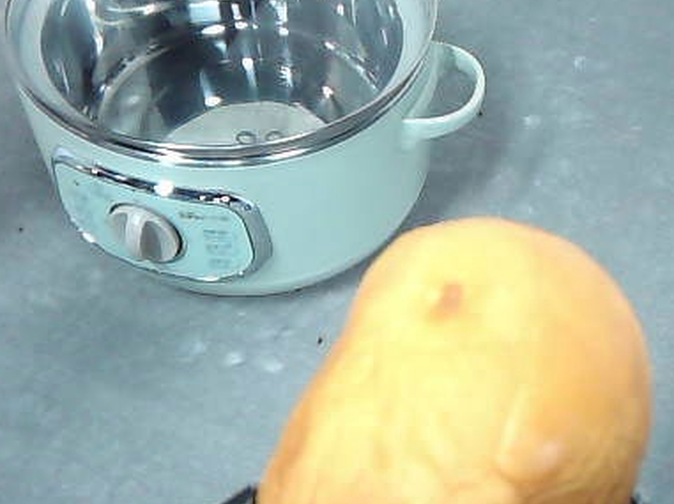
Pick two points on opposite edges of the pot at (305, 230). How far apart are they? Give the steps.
Physical size ≈ 24.2 cm
Edge pixels: (27, 114), (478, 114)
Size in pixels = 478 - 27 = 451 px
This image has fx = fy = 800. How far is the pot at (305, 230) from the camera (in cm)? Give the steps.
Distance = focal length × physical size / size in pixels = 800 × 24.2 / 451 = 42.9 cm
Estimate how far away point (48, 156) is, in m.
0.431
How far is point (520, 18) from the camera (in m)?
0.685
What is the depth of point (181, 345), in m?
0.497
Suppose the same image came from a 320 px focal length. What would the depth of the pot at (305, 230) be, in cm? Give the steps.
Distance = focal length × physical size / size in pixels = 320 × 24.2 / 451 = 17.2 cm
